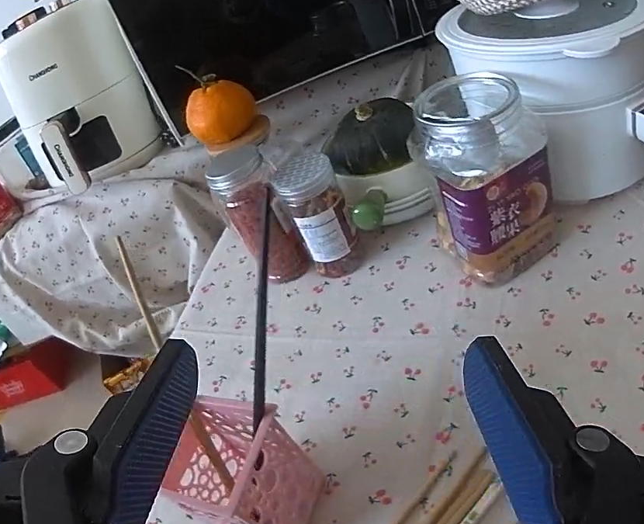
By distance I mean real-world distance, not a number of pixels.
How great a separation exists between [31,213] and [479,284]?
28.52 inches

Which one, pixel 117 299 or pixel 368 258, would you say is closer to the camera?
pixel 368 258

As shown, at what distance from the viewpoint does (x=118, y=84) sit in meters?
0.646

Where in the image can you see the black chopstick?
(261, 306)

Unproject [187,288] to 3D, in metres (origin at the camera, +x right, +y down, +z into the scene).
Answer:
(-0.229, 0.047, 0.793)

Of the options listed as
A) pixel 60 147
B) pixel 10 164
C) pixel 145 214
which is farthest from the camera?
pixel 10 164

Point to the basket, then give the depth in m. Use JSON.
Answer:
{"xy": [244, 477], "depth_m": 0.247}

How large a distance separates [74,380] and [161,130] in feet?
2.248

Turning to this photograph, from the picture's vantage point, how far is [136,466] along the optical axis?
0.262ft

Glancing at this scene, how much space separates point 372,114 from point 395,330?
0.766ft

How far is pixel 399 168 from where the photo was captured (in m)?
0.459

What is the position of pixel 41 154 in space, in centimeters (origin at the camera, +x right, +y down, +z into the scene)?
(-46.5, -16.7, 67.8)

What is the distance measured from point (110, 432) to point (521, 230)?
37.0 centimetres

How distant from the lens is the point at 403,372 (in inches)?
15.10

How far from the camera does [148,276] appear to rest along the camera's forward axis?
2.482ft

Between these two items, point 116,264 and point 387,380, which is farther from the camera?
point 116,264

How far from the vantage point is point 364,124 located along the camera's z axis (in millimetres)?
494

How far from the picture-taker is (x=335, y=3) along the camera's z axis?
0.561m

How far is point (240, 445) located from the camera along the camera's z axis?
0.338 meters
